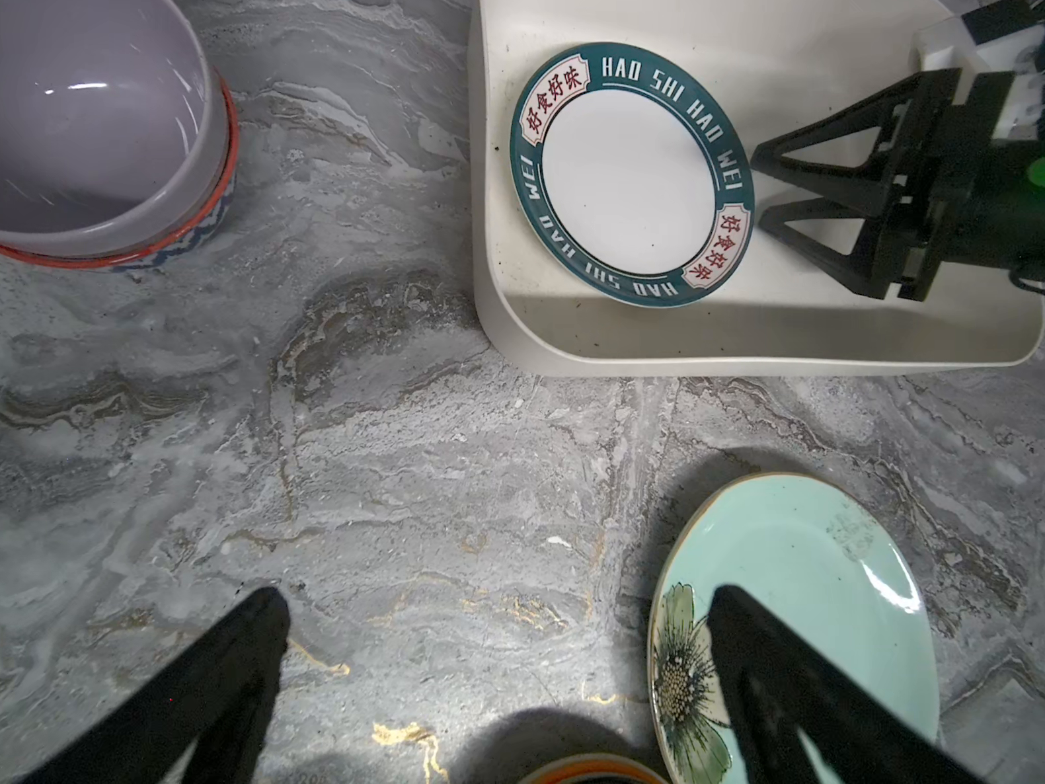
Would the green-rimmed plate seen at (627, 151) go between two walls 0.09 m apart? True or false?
false
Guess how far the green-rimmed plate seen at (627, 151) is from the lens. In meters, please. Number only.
0.324
